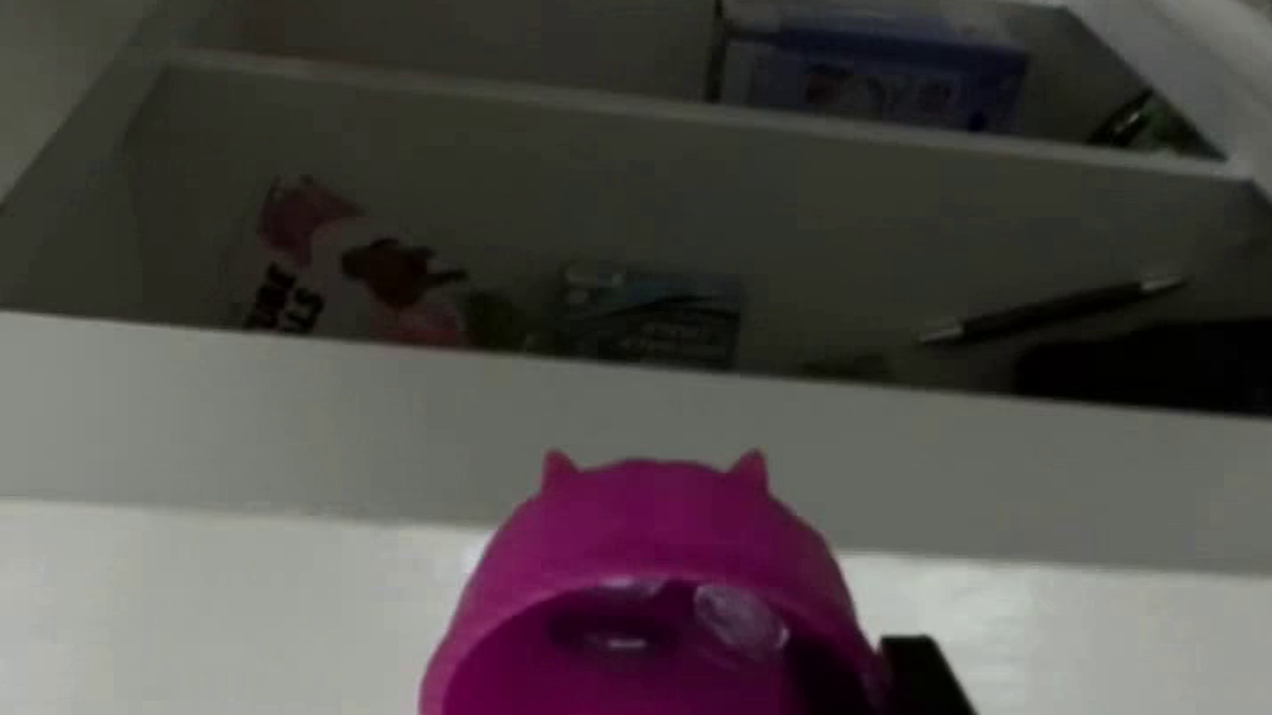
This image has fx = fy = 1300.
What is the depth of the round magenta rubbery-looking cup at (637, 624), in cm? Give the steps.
Real size: about 5.2 cm
Opposite edges: (427, 665), (845, 585)
Size in pixels = sqrt((845 - 427)^2 + (665 - 585)^2) = 426 px
Distance = focal length * real size / size in pixels = 1300 * 5.2 / 426 = 15.9 cm
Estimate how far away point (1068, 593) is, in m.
0.261
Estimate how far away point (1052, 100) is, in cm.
87.7
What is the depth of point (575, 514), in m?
0.160
